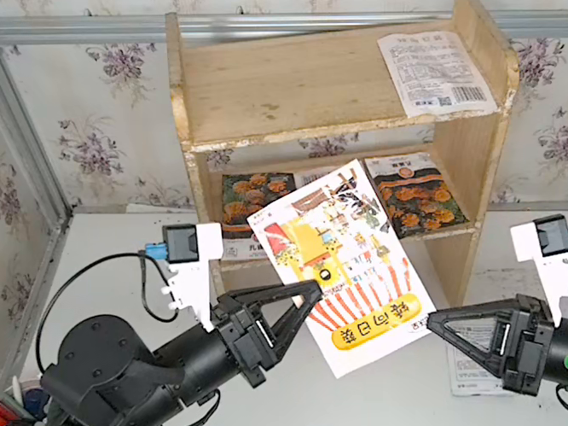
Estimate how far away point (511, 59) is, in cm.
72.8
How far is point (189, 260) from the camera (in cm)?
51.8
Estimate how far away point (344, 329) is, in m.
0.576
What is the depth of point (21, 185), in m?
1.140
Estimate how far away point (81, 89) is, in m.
1.061
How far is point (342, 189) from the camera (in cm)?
55.8
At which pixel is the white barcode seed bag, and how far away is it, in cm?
(428, 70), 78.2 cm
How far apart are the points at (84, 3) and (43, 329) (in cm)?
71.0
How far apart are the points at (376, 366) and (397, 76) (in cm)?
38.9
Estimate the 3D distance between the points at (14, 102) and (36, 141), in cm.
9.0
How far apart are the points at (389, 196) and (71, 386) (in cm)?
60.2
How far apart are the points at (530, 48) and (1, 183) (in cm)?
92.6
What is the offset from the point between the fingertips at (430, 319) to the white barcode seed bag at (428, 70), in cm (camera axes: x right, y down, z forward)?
2.9, -29.4, 21.3
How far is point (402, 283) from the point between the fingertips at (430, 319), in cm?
4.2
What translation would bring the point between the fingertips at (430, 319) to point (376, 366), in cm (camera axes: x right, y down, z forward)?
-4.9, 4.4, 0.9
